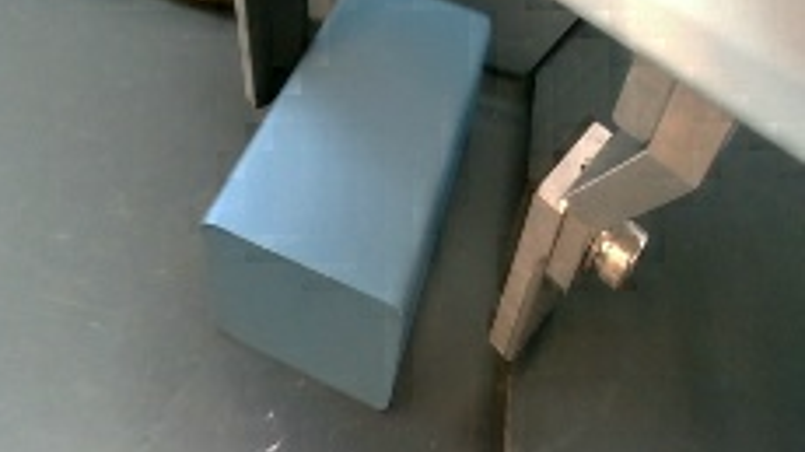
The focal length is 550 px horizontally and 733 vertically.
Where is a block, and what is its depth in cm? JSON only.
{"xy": [320, 240], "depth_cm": 12.4}
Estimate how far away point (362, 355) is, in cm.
13.0
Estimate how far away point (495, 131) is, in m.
0.199
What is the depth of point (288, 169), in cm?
13.5
